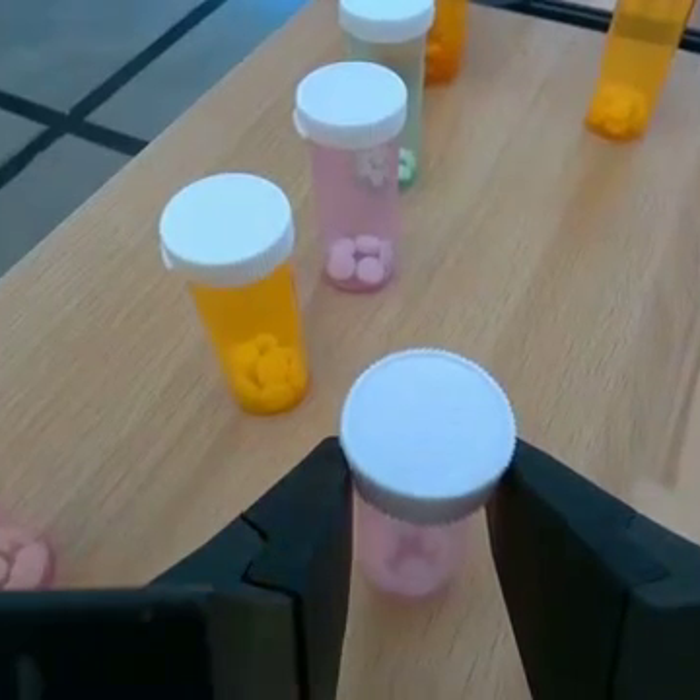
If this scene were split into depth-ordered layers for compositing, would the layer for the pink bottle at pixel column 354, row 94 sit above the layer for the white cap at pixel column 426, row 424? No
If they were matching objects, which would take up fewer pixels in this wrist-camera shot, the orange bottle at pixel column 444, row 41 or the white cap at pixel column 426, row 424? The orange bottle
